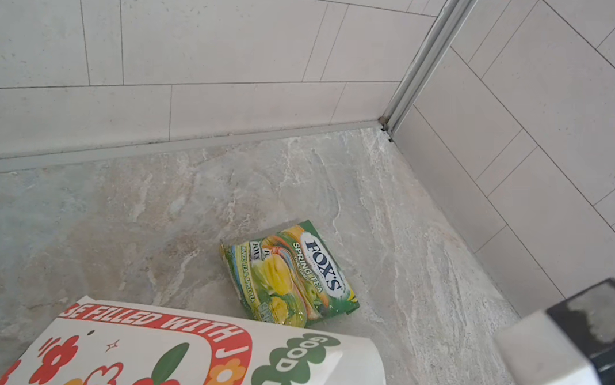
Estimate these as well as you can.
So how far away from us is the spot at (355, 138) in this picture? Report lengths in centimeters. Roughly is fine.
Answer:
76 centimeters
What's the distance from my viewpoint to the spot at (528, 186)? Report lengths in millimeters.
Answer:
651 millimeters
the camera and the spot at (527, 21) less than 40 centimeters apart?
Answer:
no
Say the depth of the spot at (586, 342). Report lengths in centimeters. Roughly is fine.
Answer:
11 centimeters
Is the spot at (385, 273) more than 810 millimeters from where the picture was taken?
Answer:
no
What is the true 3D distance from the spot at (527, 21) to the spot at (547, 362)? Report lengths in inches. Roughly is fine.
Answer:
26 inches
